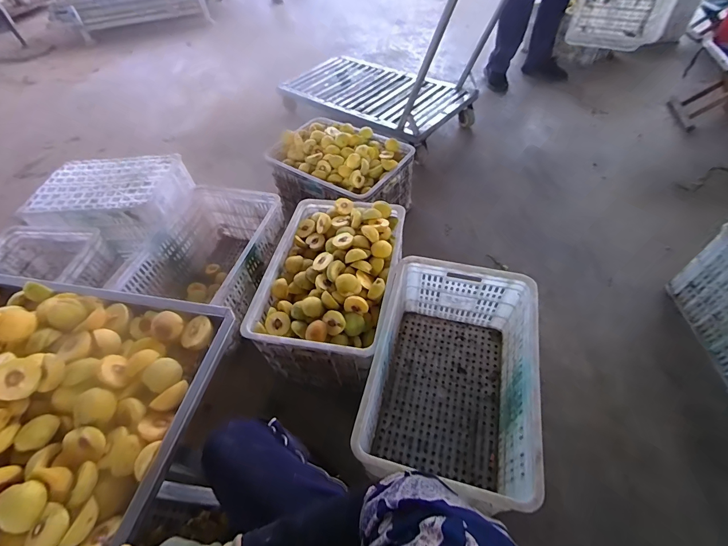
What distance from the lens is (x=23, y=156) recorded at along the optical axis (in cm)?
178.3

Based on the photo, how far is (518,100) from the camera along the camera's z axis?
1968mm

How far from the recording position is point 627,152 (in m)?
1.489

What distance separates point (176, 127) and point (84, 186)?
3.009ft

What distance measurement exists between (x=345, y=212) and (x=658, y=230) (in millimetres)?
1052

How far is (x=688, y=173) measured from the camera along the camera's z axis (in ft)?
4.394

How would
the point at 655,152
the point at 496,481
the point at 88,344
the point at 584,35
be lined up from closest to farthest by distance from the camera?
the point at 88,344 < the point at 496,481 < the point at 655,152 < the point at 584,35

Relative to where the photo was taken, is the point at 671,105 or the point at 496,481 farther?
the point at 671,105

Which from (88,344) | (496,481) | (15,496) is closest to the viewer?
(15,496)

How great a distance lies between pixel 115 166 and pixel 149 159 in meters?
0.126

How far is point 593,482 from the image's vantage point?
740mm

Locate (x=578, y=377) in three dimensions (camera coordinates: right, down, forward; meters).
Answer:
(0.600, 0.291, 0.958)

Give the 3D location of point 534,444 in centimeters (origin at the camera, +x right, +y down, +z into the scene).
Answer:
(32.5, 32.6, 65.1)

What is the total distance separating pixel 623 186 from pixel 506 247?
53.7cm

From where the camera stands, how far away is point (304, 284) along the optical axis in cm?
96.4

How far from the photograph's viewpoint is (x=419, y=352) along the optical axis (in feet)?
3.421

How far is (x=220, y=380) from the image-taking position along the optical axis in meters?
1.032

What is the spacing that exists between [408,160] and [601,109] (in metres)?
1.221

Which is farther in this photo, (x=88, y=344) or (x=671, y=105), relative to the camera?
(x=671, y=105)

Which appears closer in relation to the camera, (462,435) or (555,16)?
(462,435)

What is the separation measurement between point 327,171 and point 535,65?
160.8 centimetres

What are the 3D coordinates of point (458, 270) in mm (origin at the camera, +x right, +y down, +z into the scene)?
(256, -5, 928)

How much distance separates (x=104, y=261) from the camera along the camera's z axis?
112.4 centimetres
